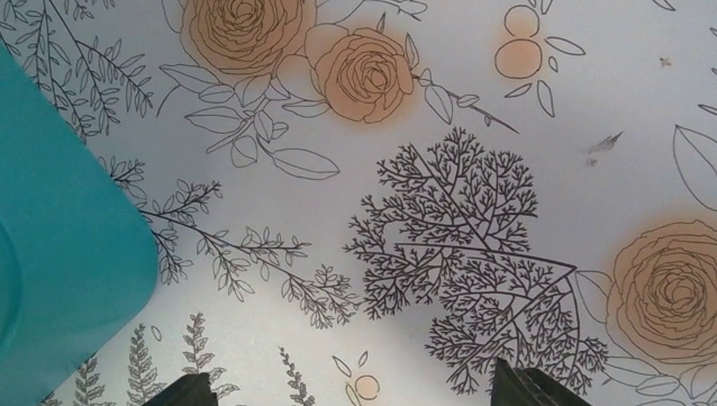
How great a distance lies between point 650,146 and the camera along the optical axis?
0.131 m

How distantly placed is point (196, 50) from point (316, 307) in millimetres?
86

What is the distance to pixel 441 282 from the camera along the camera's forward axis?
13.7 cm

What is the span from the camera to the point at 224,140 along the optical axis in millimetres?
146

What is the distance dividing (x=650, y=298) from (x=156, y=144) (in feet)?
0.490

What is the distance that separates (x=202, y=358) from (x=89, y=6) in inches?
4.53

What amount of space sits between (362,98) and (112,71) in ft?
0.259

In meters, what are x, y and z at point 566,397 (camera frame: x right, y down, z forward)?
(0.034, 0.031, 0.076)

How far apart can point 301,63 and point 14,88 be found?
8.5 cm

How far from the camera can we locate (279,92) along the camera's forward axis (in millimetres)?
144

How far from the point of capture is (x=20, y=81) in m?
0.147

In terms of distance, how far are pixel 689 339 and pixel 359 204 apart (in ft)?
0.319

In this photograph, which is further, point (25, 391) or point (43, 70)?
point (43, 70)

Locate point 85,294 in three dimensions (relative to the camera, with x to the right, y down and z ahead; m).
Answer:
(-0.067, 0.022, 0.116)

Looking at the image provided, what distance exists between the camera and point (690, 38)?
0.130m

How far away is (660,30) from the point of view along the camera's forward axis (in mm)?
131

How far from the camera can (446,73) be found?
138mm

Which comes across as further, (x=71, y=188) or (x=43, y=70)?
(x=43, y=70)

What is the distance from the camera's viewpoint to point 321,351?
0.141 m

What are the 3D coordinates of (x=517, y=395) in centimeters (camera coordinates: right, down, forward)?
(2.9, 3.5, 8.7)
